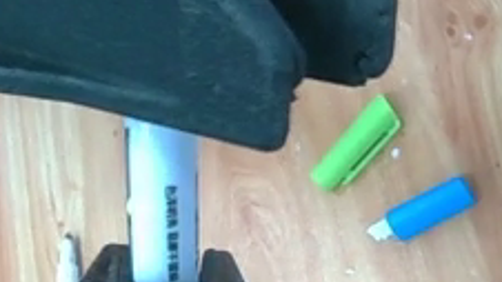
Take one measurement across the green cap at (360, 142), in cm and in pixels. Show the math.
Physical span ≈ 4.0 cm
Endpoints: (322, 188), (391, 107)
Span in the image = √((391 - 322)² + (188 - 107)²) = 106 px
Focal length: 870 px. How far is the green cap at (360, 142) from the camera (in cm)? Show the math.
Depth = focal length × physical span / span in the image = 870 × 4.0 / 106 = 32.8 cm
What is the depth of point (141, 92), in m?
0.101
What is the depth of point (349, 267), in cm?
32.6
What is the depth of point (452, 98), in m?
0.322
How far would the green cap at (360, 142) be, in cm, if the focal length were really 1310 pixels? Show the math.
Depth = focal length × physical span / span in the image = 1310 × 4.0 / 106 = 49.4 cm
